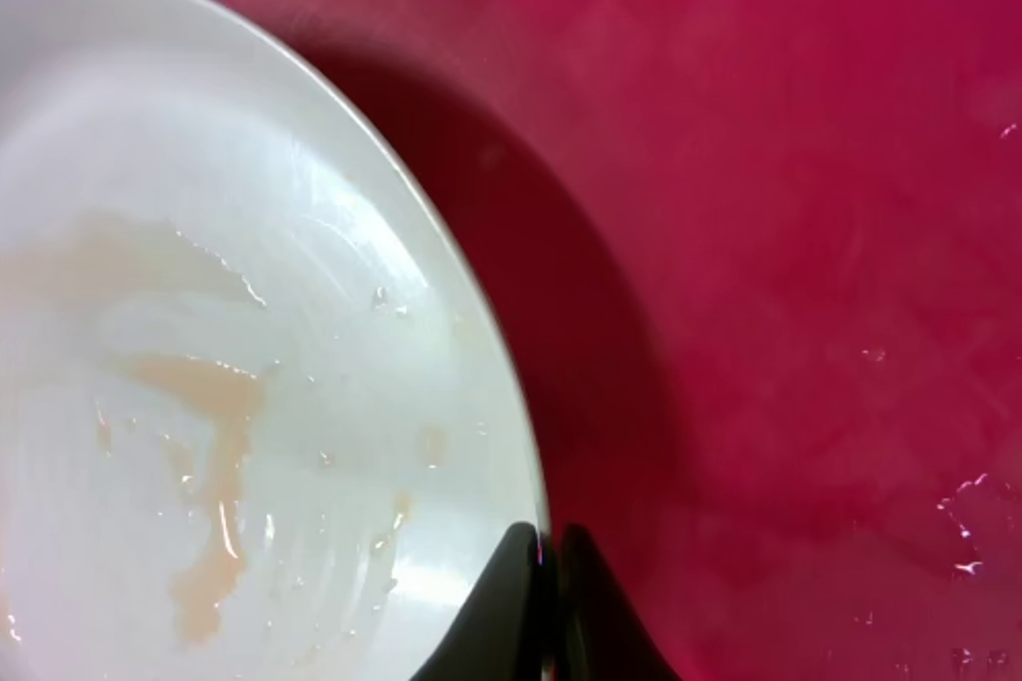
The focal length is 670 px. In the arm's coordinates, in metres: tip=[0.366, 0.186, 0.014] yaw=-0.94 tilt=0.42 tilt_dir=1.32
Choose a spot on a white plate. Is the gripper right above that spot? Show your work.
White plate: at (187, 519)
Spot straight below the gripper: (576, 504)
Gap right in the image: about -0.078 m
Gap up in the image: about -0.012 m
Image right, in the arm's axes = (cos(yaw), sin(yaw)) = (cos(-0.94), sin(-0.94)) = (0.590, -0.808)
Image up, in the arm's axes = (-sin(yaw), cos(yaw)) = (0.808, 0.590)
Move = gap right * image right + gap up * image up = -0.078 * (0.590, -0.808) + (-0.012) * (0.808, 0.590) = (-0.056, 0.056) m
Goal = tip + move = (0.366, 0.186) + (-0.056, 0.056) = (0.310, 0.242) m
Length of the move = sqrt((-0.056)^2 + 0.056^2) = 0.079 m
Lined up (within 0.02 m)? 0.079 >= 0.02, so no
